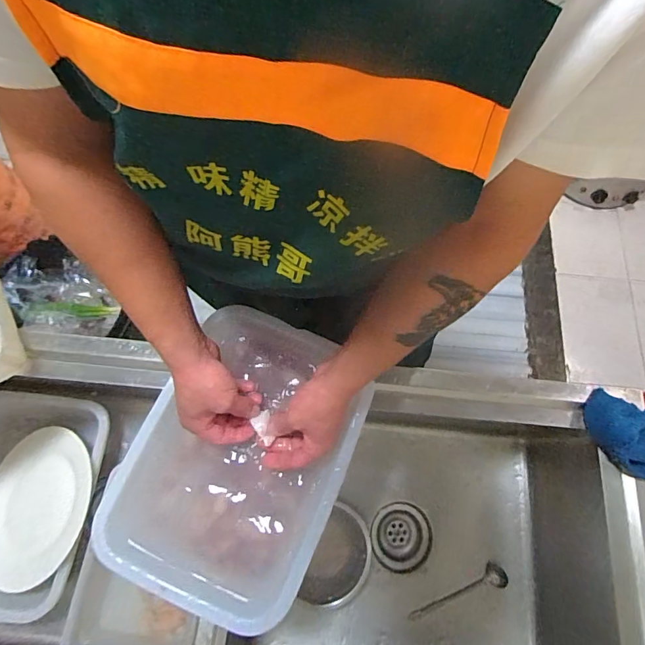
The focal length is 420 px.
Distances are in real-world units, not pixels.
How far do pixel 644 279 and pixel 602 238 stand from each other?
0.678 ft

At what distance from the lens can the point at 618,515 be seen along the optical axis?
0.587 metres

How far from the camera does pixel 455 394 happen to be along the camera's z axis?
0.640m

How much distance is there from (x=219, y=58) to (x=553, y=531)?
33.76 inches

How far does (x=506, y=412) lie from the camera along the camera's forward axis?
624 mm

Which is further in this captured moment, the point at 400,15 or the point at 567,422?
the point at 567,422

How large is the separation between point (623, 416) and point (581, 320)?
979 millimetres

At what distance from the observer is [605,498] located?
59.4 centimetres

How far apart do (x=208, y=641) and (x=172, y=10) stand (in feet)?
2.142

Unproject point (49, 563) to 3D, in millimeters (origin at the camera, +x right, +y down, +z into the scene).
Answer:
(-418, 368, 725)

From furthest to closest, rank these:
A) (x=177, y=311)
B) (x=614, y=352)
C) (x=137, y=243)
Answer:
(x=614, y=352) → (x=177, y=311) → (x=137, y=243)

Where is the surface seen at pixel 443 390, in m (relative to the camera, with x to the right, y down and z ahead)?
(0.189, 0.101, 0.642)

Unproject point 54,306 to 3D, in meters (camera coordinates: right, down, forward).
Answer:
(-0.668, -0.050, 1.113)

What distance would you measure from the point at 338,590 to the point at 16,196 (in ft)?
4.089

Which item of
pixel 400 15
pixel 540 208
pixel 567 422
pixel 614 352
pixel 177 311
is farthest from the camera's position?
pixel 614 352

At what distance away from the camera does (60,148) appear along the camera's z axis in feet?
1.149

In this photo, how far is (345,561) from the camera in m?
0.771

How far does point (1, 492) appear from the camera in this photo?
2.705 ft

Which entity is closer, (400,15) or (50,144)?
(400,15)

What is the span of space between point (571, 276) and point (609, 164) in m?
1.417

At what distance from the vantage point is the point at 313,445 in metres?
0.524

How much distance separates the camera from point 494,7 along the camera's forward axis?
0.169 meters
